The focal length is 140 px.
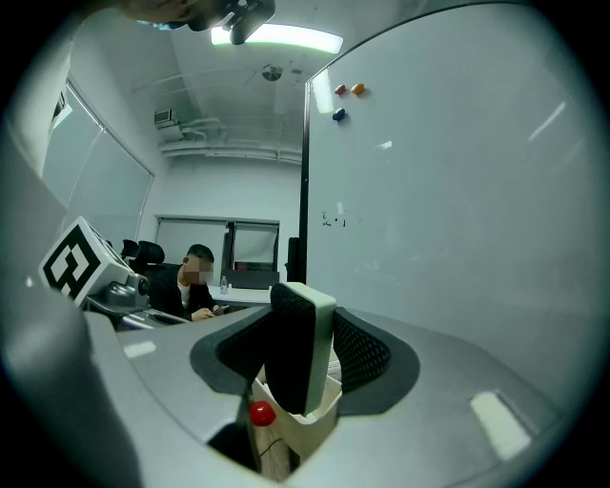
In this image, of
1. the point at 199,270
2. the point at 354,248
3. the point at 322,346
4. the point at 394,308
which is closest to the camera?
the point at 322,346

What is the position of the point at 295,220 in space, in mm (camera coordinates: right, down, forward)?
(-152, -318, 2254)

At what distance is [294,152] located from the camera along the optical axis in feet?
6.526

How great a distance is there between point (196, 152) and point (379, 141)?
2.754 metres

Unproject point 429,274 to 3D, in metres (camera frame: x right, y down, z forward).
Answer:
(0.119, 0.032, 0.112)

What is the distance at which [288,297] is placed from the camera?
0.096 meters

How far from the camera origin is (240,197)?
2.108 meters

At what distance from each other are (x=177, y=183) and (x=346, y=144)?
114.33 inches

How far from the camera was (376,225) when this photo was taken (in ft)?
0.526

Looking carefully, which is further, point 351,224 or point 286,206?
point 286,206

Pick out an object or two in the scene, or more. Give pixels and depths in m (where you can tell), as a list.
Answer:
- white whiteboard box (314,434)
- eraser (299,355): 0.082 m

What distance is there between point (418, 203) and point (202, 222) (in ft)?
8.428

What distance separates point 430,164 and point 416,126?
6.2cm

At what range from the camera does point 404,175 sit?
14.0cm

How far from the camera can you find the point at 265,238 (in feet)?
7.516

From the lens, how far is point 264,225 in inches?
88.69

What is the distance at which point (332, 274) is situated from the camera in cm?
20.0

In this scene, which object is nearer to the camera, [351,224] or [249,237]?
[351,224]
